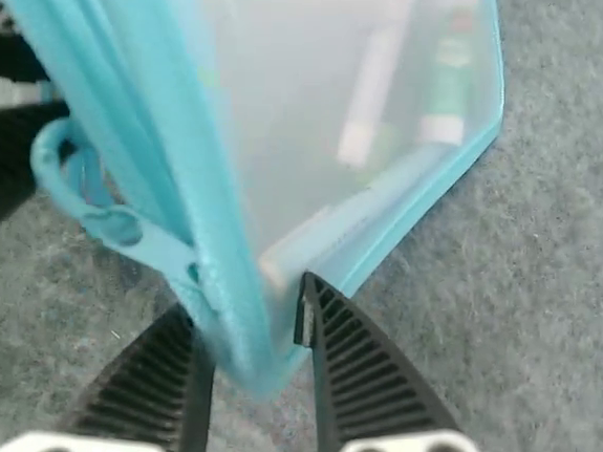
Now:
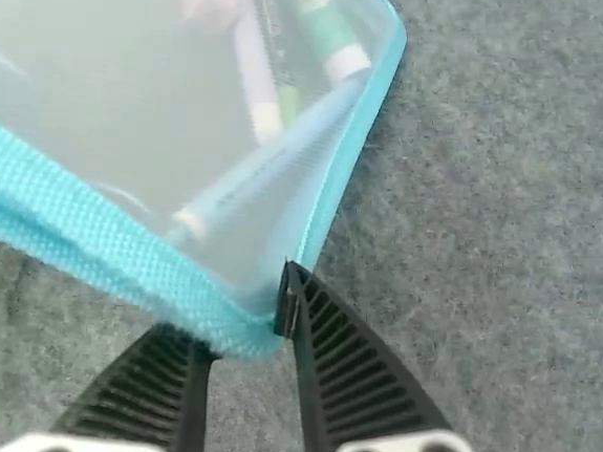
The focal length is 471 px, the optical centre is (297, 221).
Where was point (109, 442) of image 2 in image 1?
on the gripper
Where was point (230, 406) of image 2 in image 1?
hidden
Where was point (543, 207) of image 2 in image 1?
out of view
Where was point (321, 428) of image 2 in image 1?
on the gripper
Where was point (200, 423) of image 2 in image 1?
on the gripper
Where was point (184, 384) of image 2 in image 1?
on the gripper
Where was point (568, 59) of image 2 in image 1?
out of view
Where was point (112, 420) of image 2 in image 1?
on the gripper
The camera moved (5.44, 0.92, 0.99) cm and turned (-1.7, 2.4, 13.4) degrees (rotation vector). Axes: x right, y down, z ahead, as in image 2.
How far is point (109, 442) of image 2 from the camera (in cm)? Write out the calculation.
In image 1: it moves with the camera, so can't triangulate
Estimated depth ~ 7.6 cm
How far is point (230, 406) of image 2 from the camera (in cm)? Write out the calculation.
In image 1: hidden, so can't triangulate
Estimated depth ~ 19.4 cm
